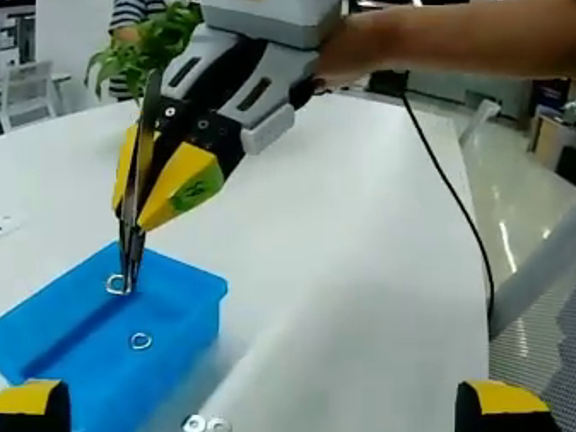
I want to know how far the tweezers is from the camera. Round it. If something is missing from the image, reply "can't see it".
7 inches
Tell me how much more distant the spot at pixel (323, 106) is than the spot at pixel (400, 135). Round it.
13 inches
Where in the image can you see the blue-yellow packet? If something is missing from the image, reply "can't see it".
can't see it
